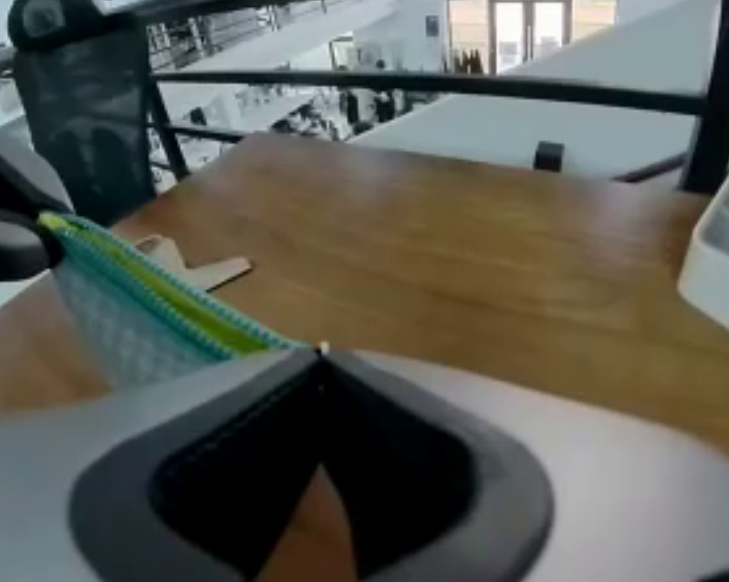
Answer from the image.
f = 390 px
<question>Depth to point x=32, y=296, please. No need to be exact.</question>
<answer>0.41 m.</answer>
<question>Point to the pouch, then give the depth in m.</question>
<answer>x=137, y=309, 0.14 m</answer>
